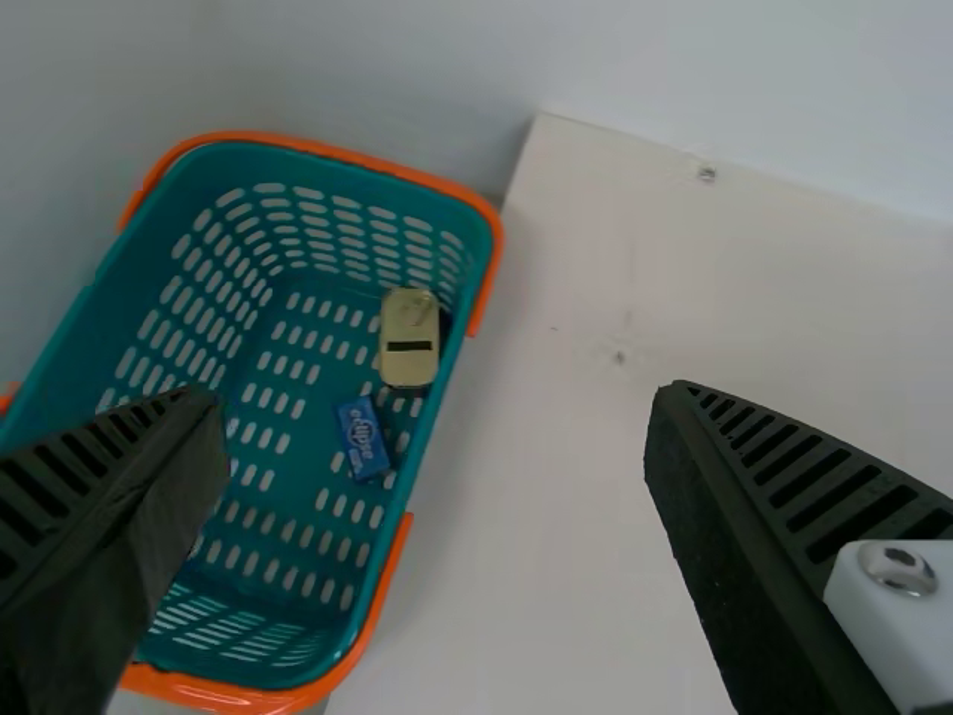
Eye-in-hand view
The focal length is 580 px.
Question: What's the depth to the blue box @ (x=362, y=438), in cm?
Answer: 55 cm

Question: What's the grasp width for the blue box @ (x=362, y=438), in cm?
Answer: 4 cm

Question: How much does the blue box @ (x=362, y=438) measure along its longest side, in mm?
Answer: 76 mm

